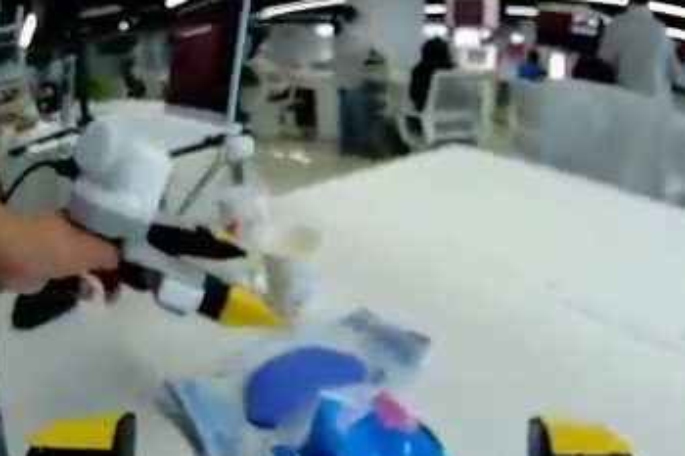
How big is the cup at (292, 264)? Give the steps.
Real size: about 10.3 cm
Endpoints: (292, 224), (292, 318)
Size in pixels = 318 - 224 = 94 px
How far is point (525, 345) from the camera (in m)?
0.380
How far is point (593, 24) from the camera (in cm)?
238.9
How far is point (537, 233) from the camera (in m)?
0.609
